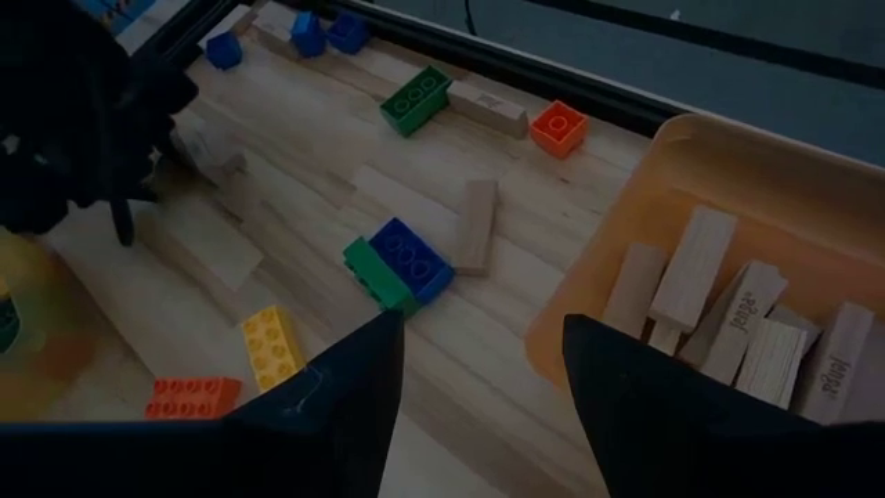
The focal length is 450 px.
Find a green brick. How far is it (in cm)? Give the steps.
Pixel: (416, 103)
Edges: (390, 124), (447, 77)
Apparent span = sqrt((447 - 390)**2 + (124 - 77)**2) = 74 px
Actual span ~ 6.9 cm
Depth = focal length * actual span / apparent span = 450 * 6.9 / 74 = 42.0 cm
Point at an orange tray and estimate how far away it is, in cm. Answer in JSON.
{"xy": [804, 194], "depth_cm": 27.6}
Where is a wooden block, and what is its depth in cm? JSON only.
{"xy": [689, 275], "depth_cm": 25.9}
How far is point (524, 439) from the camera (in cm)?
28.2
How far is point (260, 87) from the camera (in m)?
0.503
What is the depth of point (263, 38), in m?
0.520
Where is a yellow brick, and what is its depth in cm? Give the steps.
Pixel: (268, 332)
Edges: (249, 355), (293, 340)
Apparent span = sqrt((293 - 249)**2 + (355 - 340)**2) = 46 px
Actual span ~ 3.5 cm
Depth = focal length * actual span / apparent span = 450 * 3.5 / 46 = 34.2 cm
